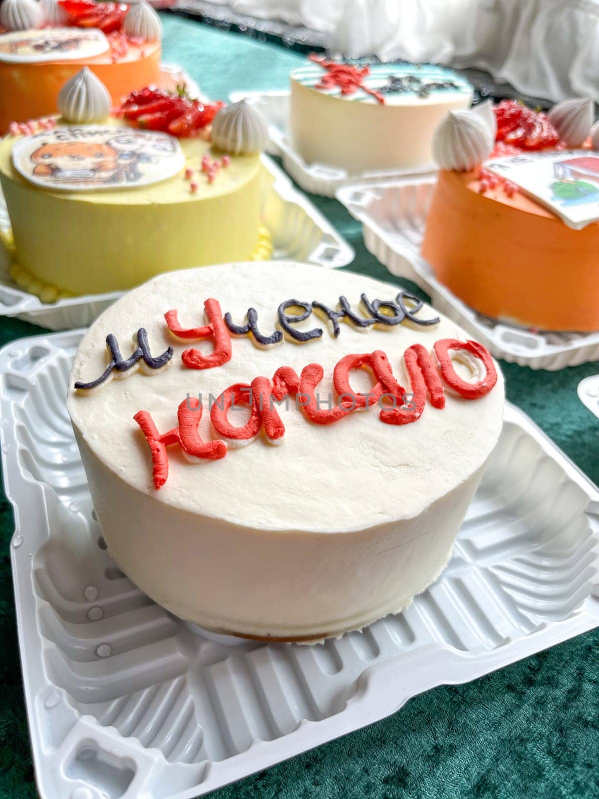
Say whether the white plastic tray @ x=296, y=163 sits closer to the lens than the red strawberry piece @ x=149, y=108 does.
No.
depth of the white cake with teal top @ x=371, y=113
Depth: 52.2 cm.
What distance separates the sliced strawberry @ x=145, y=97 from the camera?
It's roughly 46.2 cm from the lens.
